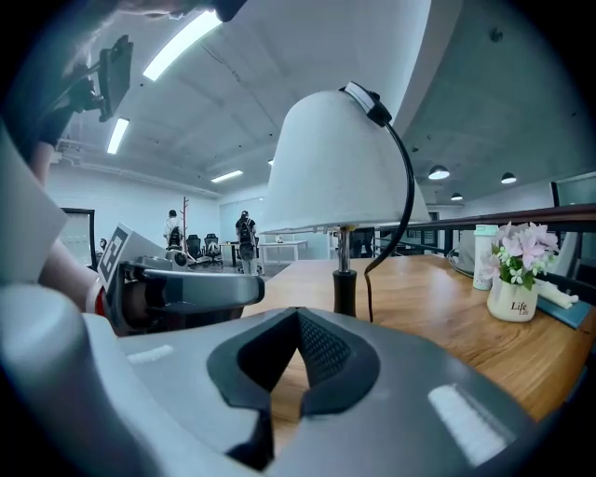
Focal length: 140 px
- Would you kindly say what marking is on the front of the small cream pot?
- The word "Life"
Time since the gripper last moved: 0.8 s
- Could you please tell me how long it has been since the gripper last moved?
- It has been 0.8 s since the gripper last moved.
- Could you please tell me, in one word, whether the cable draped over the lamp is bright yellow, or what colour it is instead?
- Black
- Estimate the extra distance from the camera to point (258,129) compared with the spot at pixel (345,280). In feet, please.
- 9.0 feet
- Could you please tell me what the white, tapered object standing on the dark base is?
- It is a table lamp.
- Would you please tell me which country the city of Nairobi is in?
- Kenya
